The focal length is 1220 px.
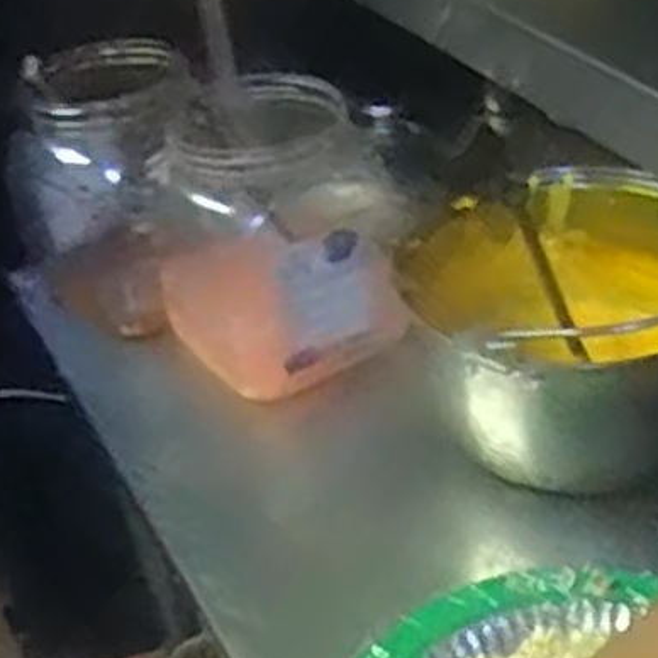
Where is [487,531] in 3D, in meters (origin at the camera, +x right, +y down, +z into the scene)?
(0.102, 0.130, 0.778)

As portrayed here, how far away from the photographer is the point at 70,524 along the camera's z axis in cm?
143.4

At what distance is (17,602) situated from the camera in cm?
142.2

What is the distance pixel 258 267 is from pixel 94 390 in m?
0.181

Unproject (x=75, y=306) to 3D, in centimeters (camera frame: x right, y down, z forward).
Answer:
(-19.0, -1.8, 92.4)

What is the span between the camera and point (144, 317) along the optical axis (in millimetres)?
887

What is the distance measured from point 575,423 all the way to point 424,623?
14.6 cm

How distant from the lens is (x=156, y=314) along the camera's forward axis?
34.93 inches

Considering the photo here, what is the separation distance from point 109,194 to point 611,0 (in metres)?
0.389

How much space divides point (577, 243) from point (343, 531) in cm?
24.9

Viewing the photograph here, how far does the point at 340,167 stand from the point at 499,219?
113mm

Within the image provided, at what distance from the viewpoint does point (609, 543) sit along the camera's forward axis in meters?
0.757

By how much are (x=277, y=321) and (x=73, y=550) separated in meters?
0.736

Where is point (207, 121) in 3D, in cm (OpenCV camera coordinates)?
(-8.3, -14.3, 84.0)

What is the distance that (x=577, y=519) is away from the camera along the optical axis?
2.500ft

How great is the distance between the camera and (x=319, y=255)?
78.7 centimetres

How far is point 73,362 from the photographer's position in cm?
90.3

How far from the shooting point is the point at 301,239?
0.779 meters
